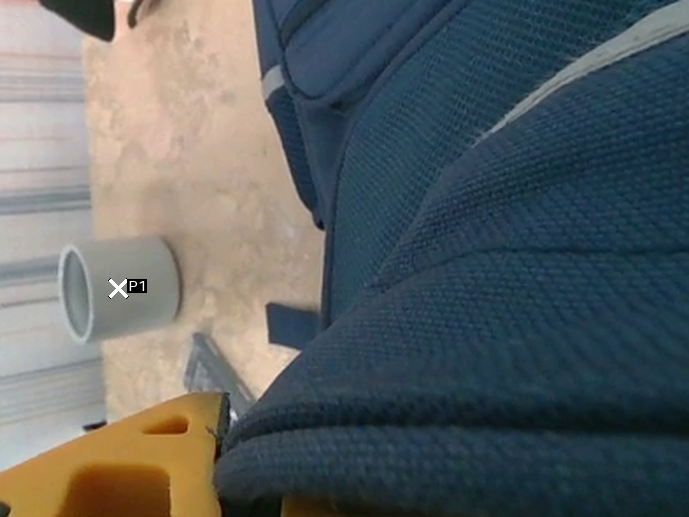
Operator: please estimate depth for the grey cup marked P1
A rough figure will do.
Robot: 0.50 meters
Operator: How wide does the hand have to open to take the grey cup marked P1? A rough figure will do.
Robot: 0.10 meters
